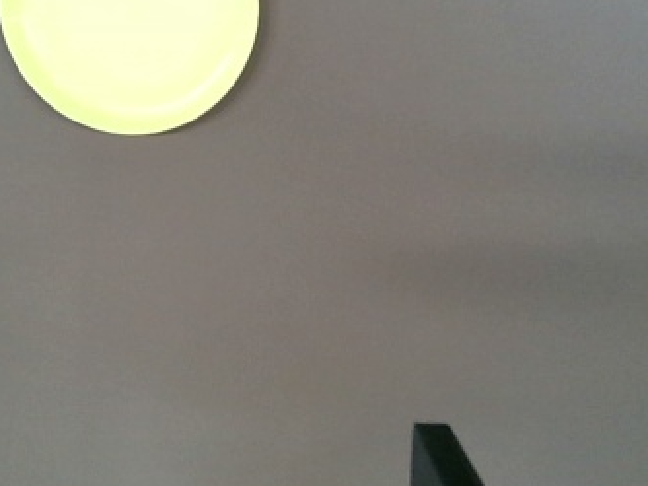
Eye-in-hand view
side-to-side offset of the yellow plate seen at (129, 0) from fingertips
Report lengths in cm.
Approximately 7.1 cm left.
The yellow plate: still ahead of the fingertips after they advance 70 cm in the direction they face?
no
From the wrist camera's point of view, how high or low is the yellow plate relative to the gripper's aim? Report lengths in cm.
Roughly 13.6 cm up.
